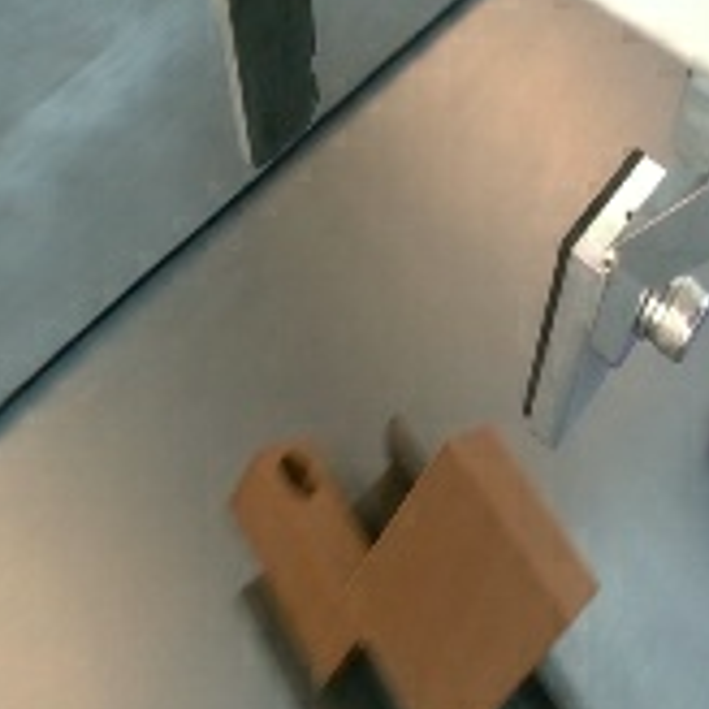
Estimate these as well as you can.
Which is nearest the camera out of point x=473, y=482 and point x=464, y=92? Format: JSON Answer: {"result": "point x=473, y=482"}
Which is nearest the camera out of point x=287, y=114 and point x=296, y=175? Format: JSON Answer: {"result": "point x=287, y=114"}
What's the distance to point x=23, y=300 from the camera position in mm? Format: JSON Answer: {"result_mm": 346}
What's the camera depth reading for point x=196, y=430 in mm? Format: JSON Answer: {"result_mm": 342}
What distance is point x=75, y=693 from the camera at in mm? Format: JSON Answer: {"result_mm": 307}
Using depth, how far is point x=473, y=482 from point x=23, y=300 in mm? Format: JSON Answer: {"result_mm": 246}
